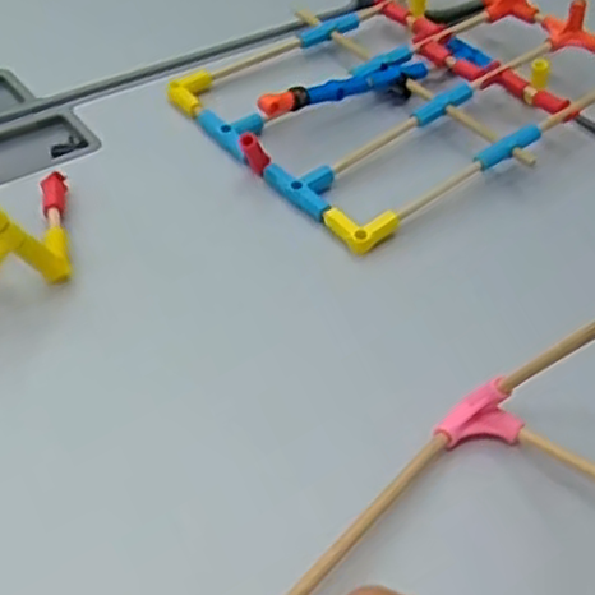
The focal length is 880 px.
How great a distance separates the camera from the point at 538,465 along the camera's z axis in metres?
0.323

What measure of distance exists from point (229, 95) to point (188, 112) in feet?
0.180

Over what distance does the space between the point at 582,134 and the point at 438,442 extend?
239 millimetres

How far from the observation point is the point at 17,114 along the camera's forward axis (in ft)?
1.542

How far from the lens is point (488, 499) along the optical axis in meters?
0.311

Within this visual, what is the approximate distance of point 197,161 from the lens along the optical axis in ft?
1.457

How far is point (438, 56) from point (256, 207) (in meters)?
0.157

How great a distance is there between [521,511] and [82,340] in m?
0.183

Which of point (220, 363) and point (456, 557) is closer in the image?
point (456, 557)

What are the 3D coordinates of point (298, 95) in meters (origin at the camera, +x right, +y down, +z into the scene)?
(0.000, -0.102, 0.443)

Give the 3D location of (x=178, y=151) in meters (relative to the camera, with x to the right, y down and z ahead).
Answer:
(-0.060, -0.074, 0.449)

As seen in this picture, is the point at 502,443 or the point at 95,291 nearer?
the point at 502,443

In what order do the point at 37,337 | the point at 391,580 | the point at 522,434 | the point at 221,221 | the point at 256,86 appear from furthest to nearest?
1. the point at 256,86
2. the point at 221,221
3. the point at 37,337
4. the point at 522,434
5. the point at 391,580

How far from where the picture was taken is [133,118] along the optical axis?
0.462m

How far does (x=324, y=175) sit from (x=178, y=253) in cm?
8.3

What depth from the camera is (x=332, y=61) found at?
0.514 metres

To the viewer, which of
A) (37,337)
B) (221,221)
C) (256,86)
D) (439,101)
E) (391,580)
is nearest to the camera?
(391,580)

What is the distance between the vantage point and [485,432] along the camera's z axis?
1.072ft

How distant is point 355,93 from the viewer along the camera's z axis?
470 mm

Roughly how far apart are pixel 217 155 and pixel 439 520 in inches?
8.78

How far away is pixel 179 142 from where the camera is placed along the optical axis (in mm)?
453

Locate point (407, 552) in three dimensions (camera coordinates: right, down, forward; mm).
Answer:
(37, 86, 297)
